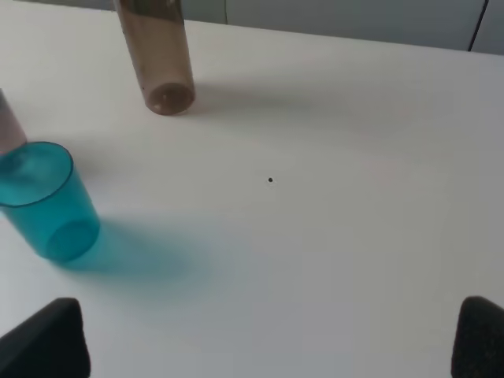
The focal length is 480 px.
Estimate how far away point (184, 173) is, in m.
0.499
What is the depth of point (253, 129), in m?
0.540
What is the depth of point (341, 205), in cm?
46.9
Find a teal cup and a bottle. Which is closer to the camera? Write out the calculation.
Teal cup: pixel (44, 201), depth: about 37.0 cm
Bottle: pixel (159, 58), depth: about 50.4 cm
Compare the depths: 37.0 < 50.4
Closer to the camera: teal cup
